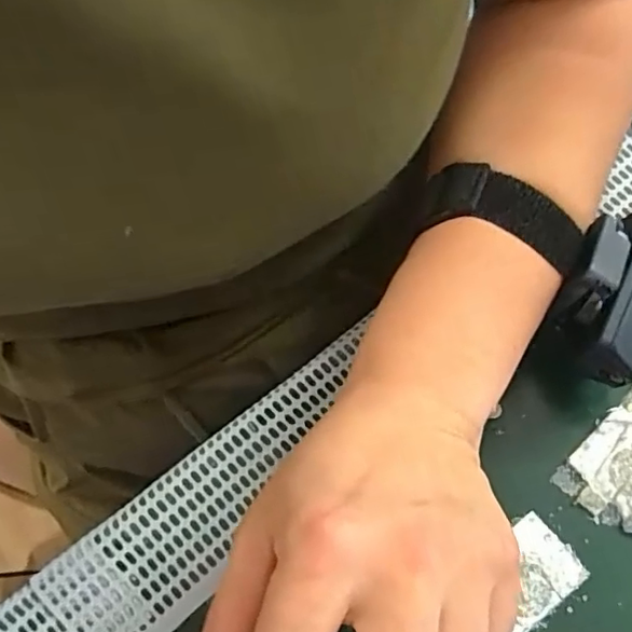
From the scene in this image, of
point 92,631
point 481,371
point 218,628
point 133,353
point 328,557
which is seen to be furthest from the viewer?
point 133,353

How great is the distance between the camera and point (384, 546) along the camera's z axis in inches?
6.12

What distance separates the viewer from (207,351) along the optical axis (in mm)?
318

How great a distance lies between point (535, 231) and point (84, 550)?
0.219 m

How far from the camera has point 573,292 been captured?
23.2 centimetres

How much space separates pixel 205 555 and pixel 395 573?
133mm

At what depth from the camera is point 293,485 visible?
0.583ft

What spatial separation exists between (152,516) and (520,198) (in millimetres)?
194

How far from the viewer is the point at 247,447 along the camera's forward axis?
11.06 inches

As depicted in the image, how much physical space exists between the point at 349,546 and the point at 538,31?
200 millimetres

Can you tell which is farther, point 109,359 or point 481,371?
point 109,359

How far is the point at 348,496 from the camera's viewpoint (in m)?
0.165

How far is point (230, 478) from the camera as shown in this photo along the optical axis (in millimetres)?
277

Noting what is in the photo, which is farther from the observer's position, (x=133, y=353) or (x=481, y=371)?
(x=133, y=353)

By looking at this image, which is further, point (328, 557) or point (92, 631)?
point (92, 631)

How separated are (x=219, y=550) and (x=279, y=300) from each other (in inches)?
4.69

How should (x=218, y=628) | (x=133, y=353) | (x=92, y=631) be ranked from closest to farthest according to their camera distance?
(x=218, y=628)
(x=92, y=631)
(x=133, y=353)

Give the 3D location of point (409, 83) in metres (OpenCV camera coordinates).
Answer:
(0.030, -0.067, 0.204)

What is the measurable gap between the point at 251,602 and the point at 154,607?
10.2 centimetres

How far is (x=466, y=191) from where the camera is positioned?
0.774ft

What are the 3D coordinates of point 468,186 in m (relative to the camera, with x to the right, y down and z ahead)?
(0.057, -0.046, 0.237)

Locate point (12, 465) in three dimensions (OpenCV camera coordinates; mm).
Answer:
(-386, 206, 919)

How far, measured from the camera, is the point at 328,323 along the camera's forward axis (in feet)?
1.055
